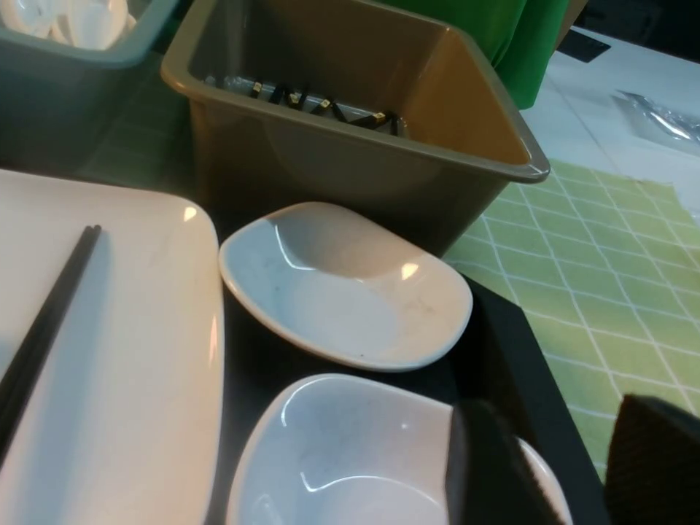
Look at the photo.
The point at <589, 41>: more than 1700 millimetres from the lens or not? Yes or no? no
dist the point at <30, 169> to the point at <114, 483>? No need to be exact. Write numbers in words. two hundred thirty-eight millimetres
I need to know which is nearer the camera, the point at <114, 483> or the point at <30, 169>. the point at <114, 483>
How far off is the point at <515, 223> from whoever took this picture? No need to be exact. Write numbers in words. five hundred eleven millimetres
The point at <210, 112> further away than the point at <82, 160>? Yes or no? no
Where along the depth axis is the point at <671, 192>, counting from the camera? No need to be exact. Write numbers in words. six hundred forty-eight millimetres
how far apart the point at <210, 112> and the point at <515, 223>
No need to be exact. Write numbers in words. two hundred sixty-five millimetres
